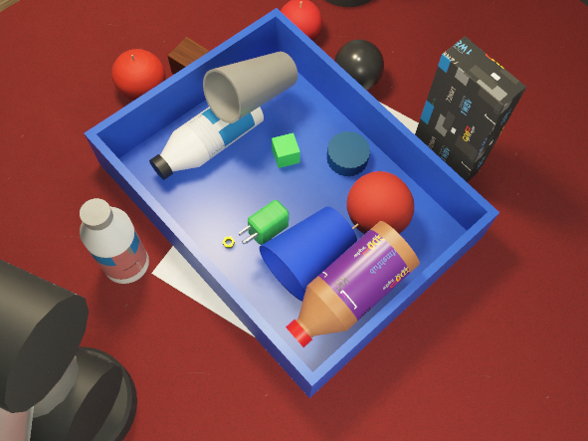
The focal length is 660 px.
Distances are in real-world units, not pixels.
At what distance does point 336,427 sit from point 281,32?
0.516 m

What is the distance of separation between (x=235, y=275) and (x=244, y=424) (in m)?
0.175

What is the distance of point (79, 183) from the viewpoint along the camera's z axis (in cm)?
85.4

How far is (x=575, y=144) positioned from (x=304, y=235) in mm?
425

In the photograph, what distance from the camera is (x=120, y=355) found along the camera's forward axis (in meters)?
0.764

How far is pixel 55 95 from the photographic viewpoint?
908mm

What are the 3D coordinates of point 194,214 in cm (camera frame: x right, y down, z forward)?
(-12.4, -0.7, 83.5)

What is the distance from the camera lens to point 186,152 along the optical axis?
819 mm

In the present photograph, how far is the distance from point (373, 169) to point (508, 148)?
0.634 ft

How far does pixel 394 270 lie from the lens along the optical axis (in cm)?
69.6

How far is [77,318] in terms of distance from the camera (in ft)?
1.668

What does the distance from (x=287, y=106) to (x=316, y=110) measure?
1.62 inches

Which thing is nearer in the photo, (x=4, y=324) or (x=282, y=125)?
(x=4, y=324)

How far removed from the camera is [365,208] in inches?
30.04

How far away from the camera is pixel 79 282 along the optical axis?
800 millimetres

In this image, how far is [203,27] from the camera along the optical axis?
961 millimetres

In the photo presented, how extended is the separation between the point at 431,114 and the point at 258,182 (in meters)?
0.236

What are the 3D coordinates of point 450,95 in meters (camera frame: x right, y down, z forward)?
(0.179, -0.144, 0.746)

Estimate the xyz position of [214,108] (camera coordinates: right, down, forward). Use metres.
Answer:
(-0.097, -0.138, 0.816)
